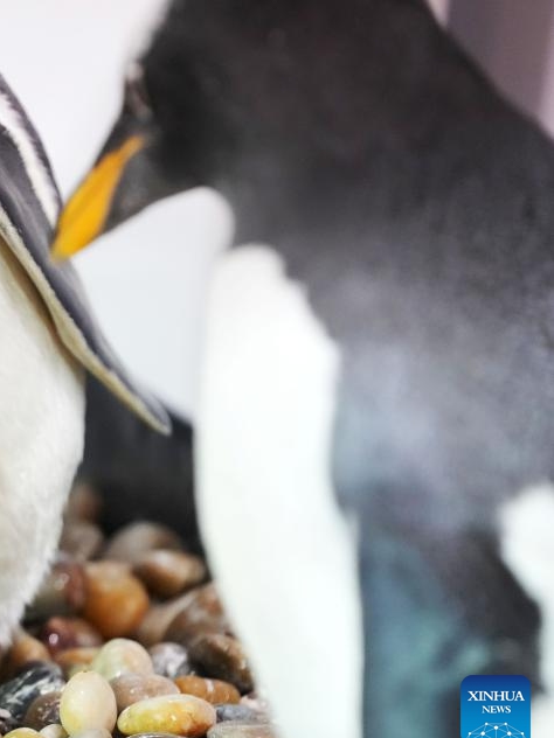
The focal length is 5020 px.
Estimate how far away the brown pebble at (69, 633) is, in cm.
188.8
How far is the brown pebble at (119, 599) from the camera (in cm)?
190.5
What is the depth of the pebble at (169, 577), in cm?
191.1
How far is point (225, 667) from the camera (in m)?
1.791
